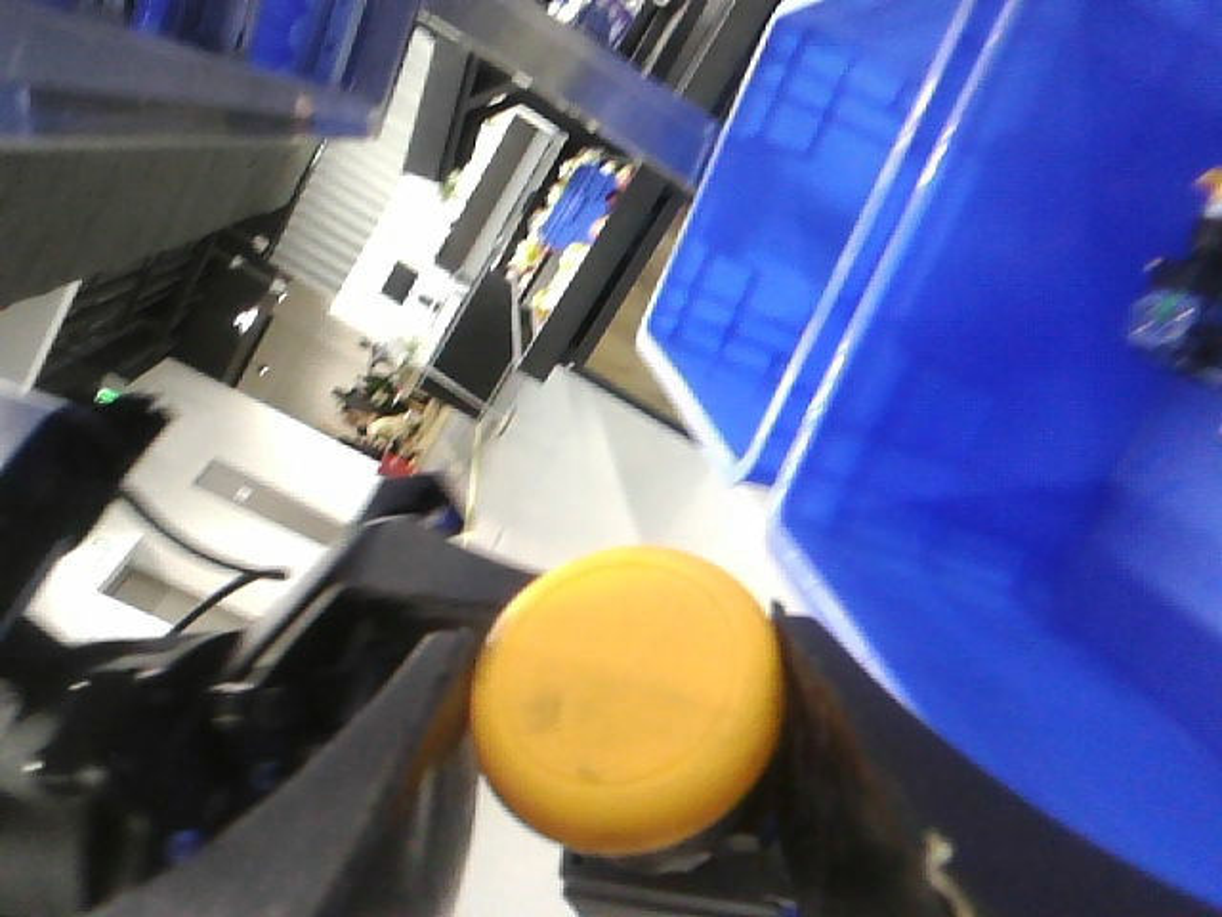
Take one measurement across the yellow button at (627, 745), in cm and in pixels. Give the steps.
True span ≈ 3.5 cm
Edge pixels: (627, 549), (627, 854)
Span in the image = 854 − 549 = 305 px
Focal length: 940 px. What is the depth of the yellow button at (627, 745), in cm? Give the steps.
Depth = focal length × true span ÷ span in the image = 940 × 3.5 ÷ 305 = 10.8 cm
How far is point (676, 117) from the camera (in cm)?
91.1
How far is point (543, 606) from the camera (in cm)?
11.5
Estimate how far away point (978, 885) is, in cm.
6.3
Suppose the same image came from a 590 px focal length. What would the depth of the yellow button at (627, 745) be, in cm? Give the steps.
Depth = focal length × true span ÷ span in the image = 590 × 3.5 ÷ 305 = 6.8 cm
